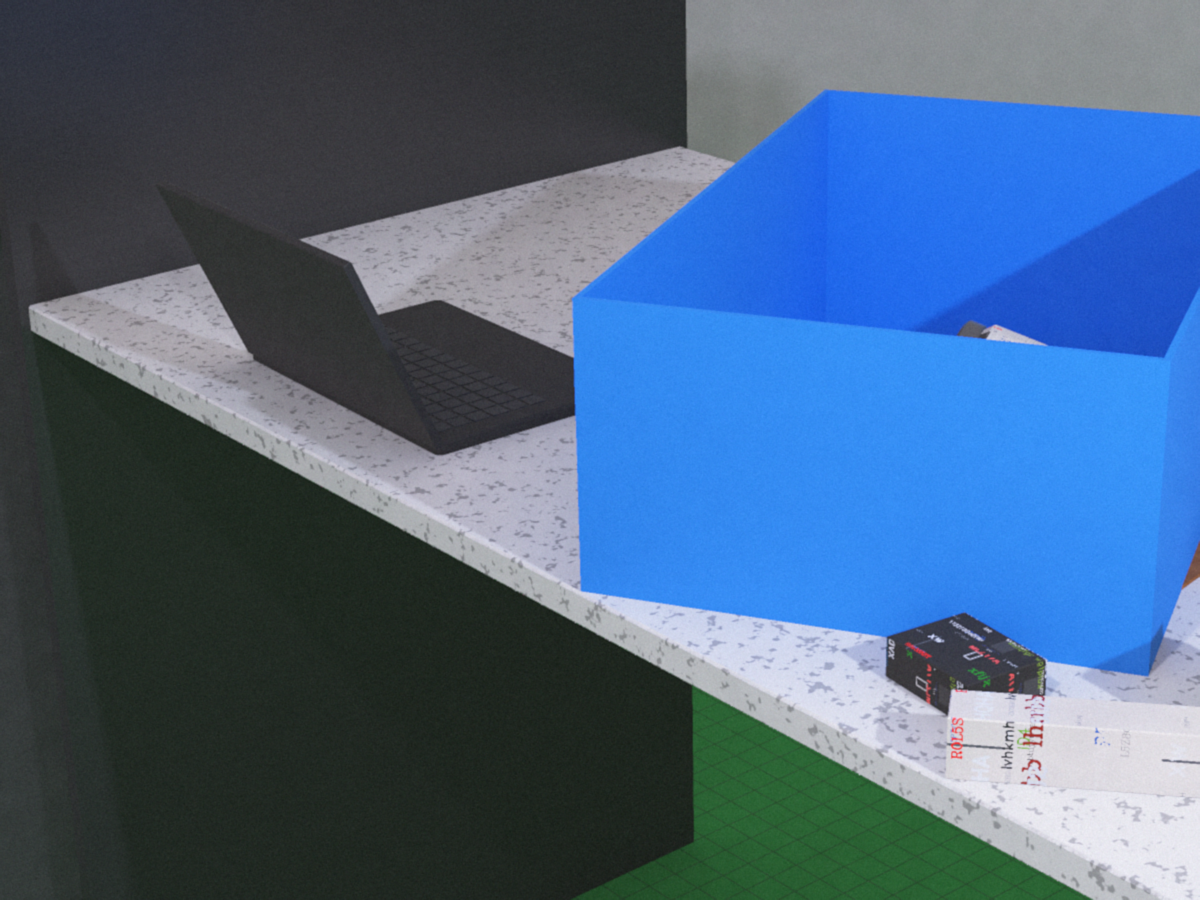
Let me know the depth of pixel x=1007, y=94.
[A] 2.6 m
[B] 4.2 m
[B]
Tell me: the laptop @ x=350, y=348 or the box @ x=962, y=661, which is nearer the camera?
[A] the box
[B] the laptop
[A]
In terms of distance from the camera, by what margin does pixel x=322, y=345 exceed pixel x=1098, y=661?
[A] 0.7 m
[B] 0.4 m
[B]
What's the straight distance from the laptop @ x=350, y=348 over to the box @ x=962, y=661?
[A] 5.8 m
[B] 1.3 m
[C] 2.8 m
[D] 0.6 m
[D]
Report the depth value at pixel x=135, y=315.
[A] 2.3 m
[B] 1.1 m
[A]
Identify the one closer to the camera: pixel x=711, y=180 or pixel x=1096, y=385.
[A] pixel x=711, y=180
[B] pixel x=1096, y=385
[B]
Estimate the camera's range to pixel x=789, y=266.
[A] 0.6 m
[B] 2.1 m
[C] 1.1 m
[B]
